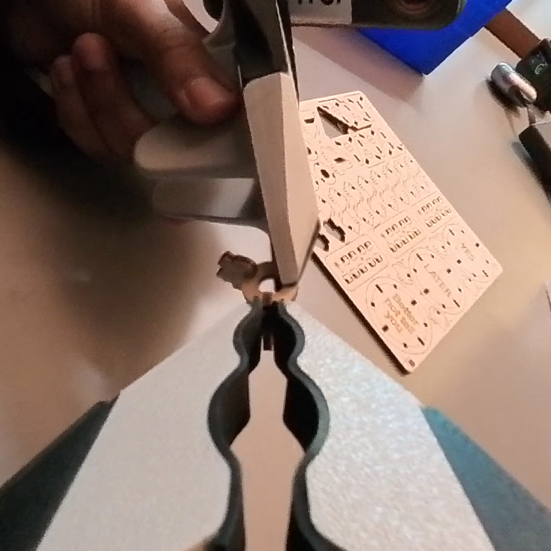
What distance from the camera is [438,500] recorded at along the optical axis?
2.85 inches

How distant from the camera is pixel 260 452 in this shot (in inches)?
8.42

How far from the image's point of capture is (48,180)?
0.768ft

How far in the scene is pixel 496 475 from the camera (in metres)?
0.077

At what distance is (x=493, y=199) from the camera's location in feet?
1.627

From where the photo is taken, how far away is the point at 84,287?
213 millimetres

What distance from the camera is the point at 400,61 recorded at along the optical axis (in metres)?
0.546

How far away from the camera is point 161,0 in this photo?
0.203 m

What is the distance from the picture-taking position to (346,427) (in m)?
0.086
